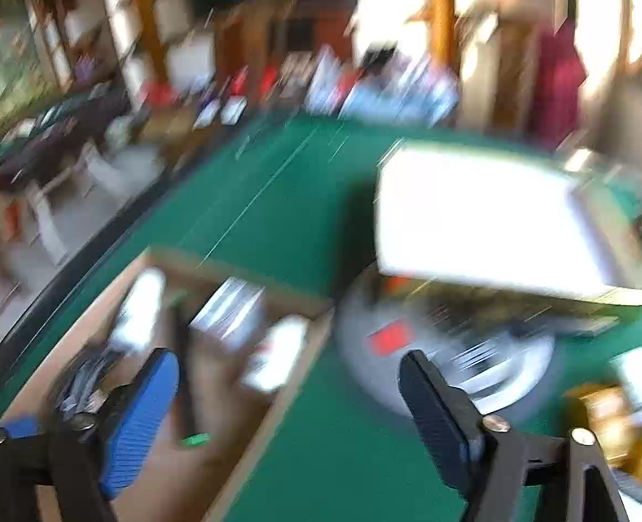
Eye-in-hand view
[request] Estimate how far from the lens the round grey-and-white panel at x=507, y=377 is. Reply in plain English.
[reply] Looks like 23 centimeters.
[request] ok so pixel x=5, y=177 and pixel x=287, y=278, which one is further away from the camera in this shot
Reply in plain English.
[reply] Pixel x=5, y=177.
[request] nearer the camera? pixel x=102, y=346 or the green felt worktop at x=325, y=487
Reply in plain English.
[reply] Pretty sure it's the green felt worktop at x=325, y=487.
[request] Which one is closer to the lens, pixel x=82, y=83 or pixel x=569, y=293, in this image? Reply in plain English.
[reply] Closer: pixel x=569, y=293
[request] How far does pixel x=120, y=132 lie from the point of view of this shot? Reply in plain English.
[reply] 239 centimeters, roughly.
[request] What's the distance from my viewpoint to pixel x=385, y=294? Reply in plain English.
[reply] I'd estimate 30 centimeters.
